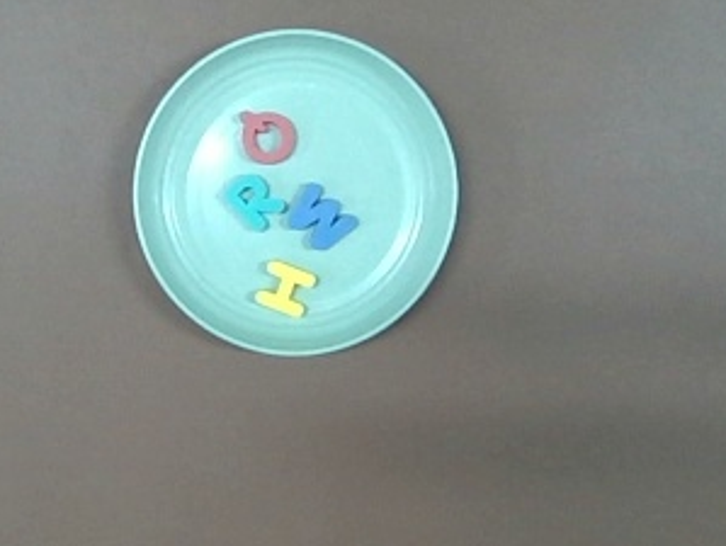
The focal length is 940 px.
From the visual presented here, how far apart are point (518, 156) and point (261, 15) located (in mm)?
186

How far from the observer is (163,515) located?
2.011 ft

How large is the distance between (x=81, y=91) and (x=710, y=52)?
15.75 inches

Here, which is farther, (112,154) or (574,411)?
(574,411)

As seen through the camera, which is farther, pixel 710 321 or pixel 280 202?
pixel 710 321

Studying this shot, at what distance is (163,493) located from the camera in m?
0.612

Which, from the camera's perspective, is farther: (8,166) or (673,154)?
(673,154)

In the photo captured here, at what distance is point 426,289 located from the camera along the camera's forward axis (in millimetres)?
591

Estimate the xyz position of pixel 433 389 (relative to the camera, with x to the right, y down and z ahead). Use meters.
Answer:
(0.045, 0.077, 0.626)

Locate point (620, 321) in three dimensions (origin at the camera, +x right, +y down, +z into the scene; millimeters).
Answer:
(167, 32, 637)

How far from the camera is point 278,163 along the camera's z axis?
59.6cm

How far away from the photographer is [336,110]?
0.598 metres

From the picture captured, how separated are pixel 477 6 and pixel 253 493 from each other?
1.135ft

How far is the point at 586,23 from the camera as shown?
0.616 m

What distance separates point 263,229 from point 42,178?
145mm

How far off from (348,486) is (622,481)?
0.185m

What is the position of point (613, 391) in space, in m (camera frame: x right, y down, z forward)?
(0.164, 0.079, 0.641)

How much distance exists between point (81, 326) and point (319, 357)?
156 mm

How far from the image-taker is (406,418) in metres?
0.626

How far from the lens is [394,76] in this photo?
58.1 centimetres

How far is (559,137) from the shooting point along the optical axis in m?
0.621
